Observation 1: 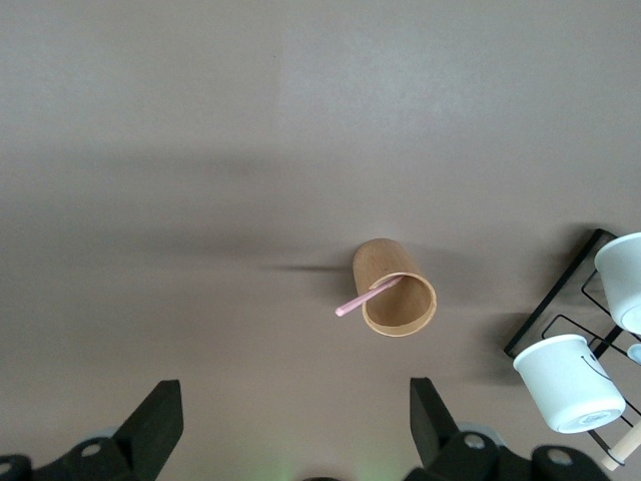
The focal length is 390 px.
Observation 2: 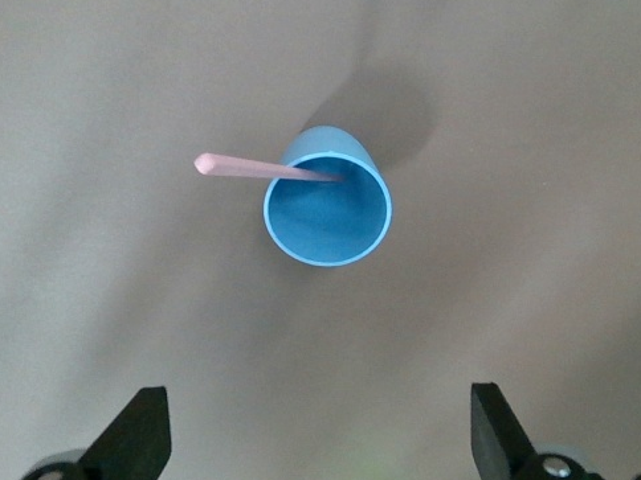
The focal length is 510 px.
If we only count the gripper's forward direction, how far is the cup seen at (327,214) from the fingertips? ~0.223m
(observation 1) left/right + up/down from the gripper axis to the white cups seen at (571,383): 0.300m to the right / 0.134m down
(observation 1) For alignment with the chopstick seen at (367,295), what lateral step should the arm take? 0.060m to the right
